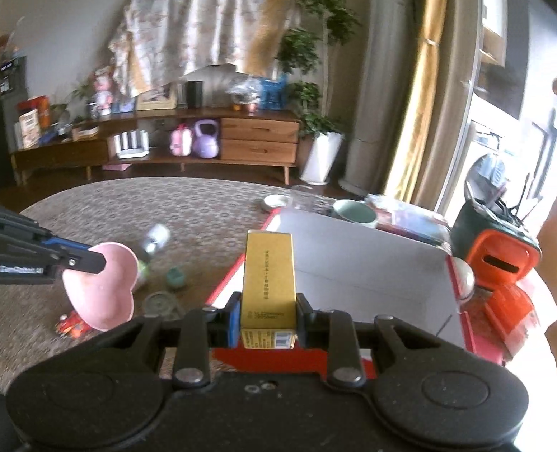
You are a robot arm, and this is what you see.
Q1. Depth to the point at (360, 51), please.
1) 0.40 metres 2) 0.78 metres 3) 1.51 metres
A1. 3

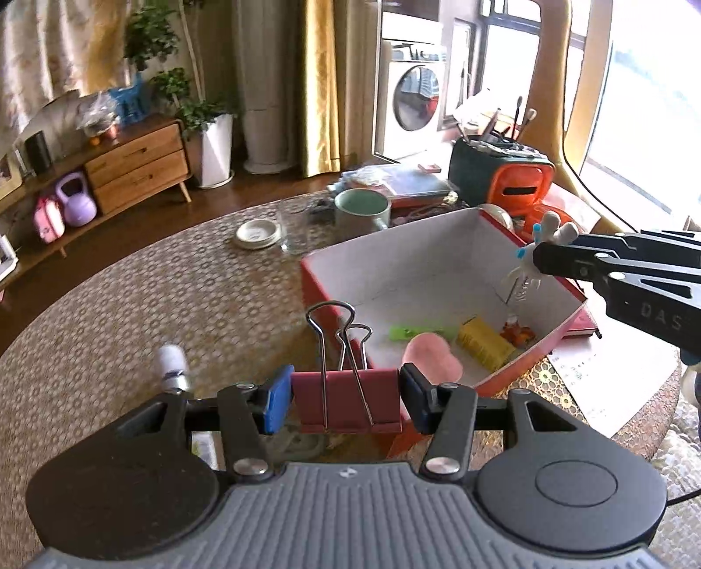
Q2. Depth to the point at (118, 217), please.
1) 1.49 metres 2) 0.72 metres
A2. 1

